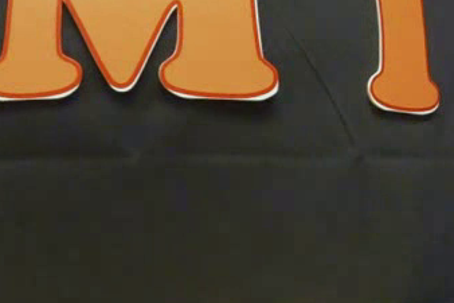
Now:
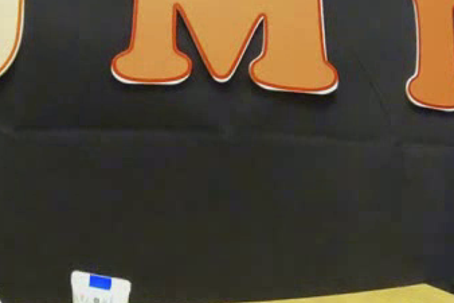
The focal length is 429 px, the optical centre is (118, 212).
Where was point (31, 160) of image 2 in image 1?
out of view
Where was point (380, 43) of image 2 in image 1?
[333, 34]
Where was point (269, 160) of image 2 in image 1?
[190, 188]
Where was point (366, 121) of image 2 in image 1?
[317, 132]
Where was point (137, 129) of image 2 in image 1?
[17, 157]
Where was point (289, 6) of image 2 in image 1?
out of view
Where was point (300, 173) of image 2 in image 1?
[232, 201]
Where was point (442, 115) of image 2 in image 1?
[412, 119]
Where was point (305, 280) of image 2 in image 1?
out of view
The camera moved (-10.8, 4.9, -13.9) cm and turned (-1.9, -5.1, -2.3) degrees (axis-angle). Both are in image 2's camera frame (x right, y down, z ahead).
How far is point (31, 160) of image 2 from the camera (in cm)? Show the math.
Same point in image 1: out of view, so can't triangulate
Depth by eye ≈ 68.3 cm
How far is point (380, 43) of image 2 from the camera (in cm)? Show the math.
Same point in image 1: (333, 34)
Lens distortion: too large to triangulate
Depth by eye ≈ 63.6 cm
